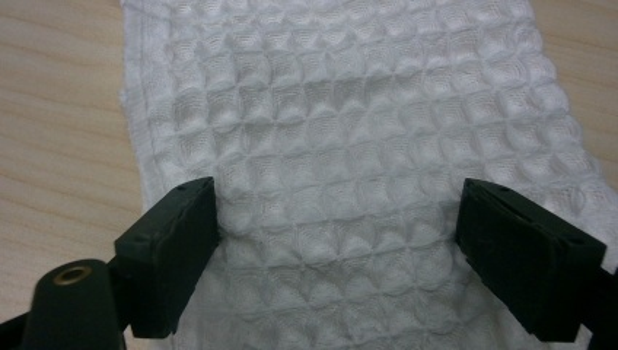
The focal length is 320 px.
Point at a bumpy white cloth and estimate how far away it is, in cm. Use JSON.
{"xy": [337, 104], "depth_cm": 11.6}
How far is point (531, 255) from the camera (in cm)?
6.4
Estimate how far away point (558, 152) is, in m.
0.110
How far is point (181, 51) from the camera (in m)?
0.122
